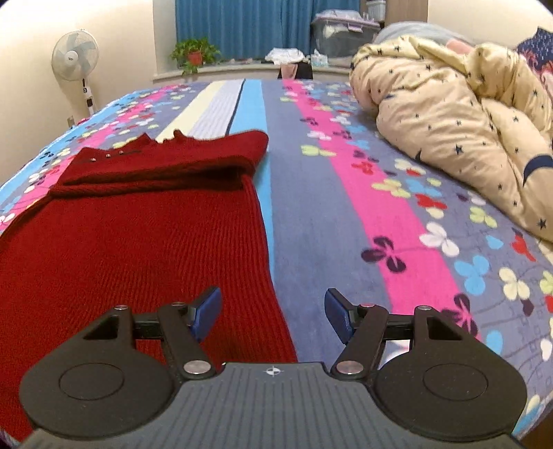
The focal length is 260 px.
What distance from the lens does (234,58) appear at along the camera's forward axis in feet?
6.995

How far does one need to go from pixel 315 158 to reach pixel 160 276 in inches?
15.30

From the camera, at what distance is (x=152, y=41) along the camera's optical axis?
4.823 feet

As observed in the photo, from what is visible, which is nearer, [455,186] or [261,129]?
[455,186]

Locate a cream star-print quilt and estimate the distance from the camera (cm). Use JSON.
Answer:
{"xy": [460, 114], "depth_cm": 42.3}

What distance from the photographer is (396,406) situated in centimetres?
4.1

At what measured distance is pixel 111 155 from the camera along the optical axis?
0.464 metres

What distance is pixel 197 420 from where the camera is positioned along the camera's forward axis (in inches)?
1.54

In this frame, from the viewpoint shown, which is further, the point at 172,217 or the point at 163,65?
the point at 163,65

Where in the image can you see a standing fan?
(74, 62)

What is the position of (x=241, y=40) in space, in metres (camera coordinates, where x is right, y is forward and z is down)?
(-0.311, 2.007, -1.860)

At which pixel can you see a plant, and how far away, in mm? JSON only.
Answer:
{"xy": [192, 48], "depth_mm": 1690}

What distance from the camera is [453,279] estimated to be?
0.269 metres

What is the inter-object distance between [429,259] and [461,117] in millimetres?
383

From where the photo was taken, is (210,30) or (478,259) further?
(210,30)

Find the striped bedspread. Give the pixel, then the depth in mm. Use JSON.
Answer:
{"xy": [346, 193], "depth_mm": 409}

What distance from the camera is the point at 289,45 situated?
6.680 ft

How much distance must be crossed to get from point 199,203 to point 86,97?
2091mm

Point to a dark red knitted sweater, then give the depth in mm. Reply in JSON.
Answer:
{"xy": [138, 242], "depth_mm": 292}

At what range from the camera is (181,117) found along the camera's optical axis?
759mm

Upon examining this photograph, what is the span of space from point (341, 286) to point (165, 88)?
1.541 meters

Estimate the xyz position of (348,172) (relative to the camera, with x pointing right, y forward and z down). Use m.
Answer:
(0.143, 0.474, -0.114)
